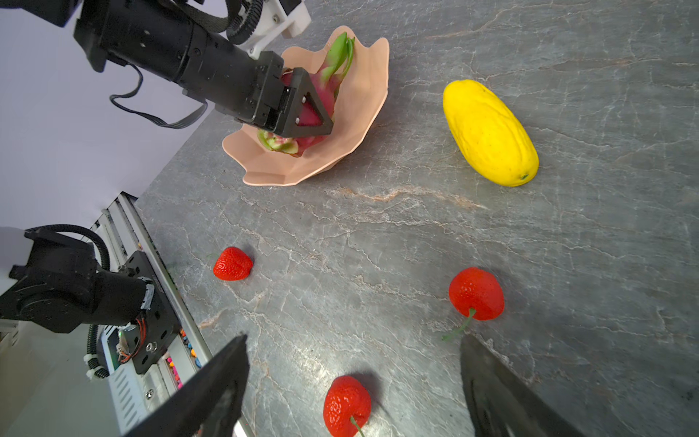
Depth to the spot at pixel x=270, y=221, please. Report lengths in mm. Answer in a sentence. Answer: The spot at pixel x=270, y=221 sits 348 mm from the camera.
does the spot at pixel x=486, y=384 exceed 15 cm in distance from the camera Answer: no
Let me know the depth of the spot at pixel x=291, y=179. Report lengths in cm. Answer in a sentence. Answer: The spot at pixel x=291, y=179 lies at roughly 30.2 cm from the camera.
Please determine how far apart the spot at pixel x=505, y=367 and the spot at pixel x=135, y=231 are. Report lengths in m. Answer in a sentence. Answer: distance from the spot at pixel x=505, y=367 to the spot at pixel x=135, y=231 is roughly 0.616 m
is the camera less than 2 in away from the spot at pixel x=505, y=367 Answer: no
